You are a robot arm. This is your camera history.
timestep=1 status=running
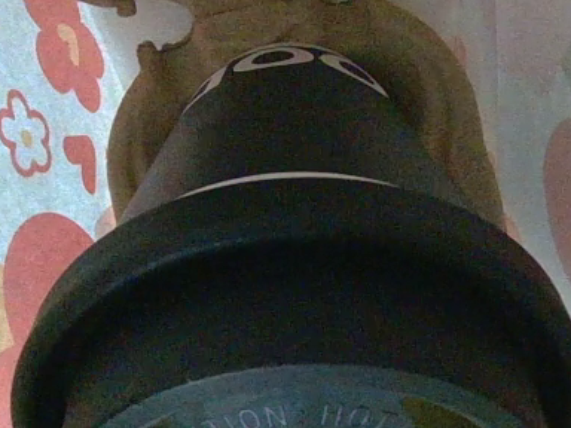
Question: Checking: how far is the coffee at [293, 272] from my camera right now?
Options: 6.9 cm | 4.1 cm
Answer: 6.9 cm

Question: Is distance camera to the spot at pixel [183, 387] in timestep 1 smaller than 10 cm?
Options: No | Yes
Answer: Yes

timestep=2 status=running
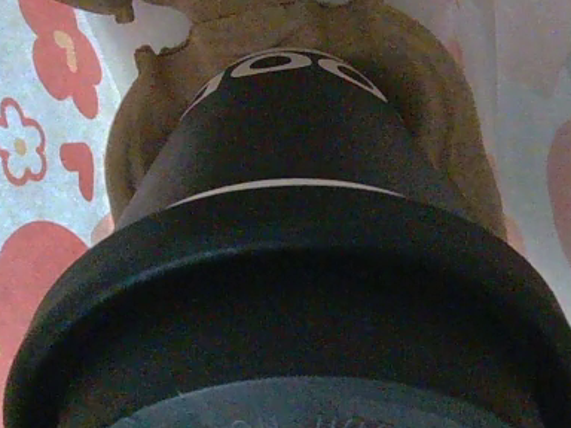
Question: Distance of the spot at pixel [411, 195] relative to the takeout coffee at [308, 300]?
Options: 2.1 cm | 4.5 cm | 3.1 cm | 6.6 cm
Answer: 3.1 cm

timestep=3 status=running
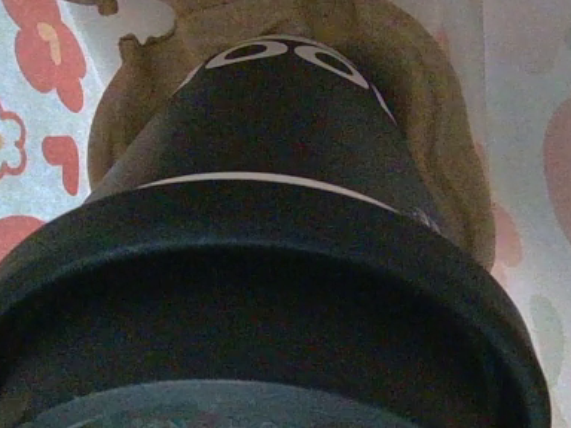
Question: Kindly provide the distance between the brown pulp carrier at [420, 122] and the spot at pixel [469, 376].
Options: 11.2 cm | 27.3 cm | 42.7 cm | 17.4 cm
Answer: 11.2 cm

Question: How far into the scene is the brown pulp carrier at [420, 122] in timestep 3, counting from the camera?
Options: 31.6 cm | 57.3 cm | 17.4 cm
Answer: 17.4 cm

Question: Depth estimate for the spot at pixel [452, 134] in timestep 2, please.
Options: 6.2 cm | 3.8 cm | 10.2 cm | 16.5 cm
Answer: 16.5 cm

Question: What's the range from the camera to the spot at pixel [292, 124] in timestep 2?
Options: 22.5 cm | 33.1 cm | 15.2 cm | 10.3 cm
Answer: 10.3 cm

